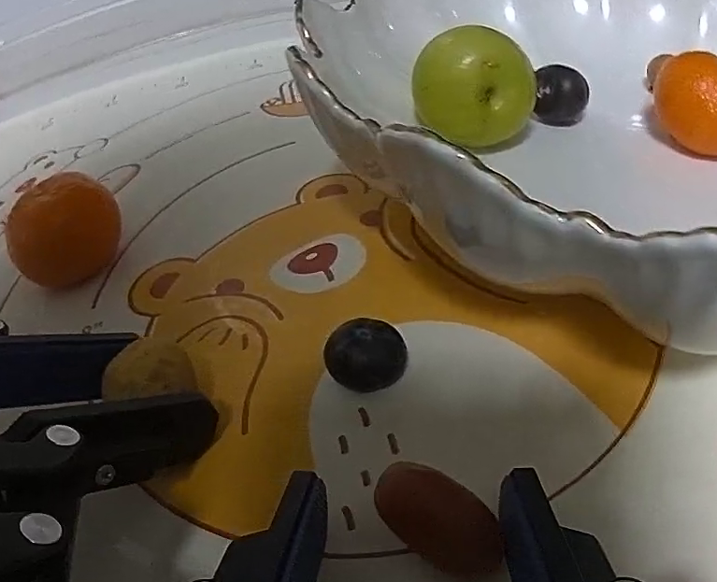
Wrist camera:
Looking at point (540, 219) and point (342, 117), what sits nearer the lens is point (540, 219).
Looking at point (3, 327) and point (310, 110), what sits nearer the lens is point (3, 327).
Looking at point (171, 125) and point (472, 555), what sits nearer the lens is point (472, 555).
In this image, the depth of point (240, 278) is roughly 195 mm.
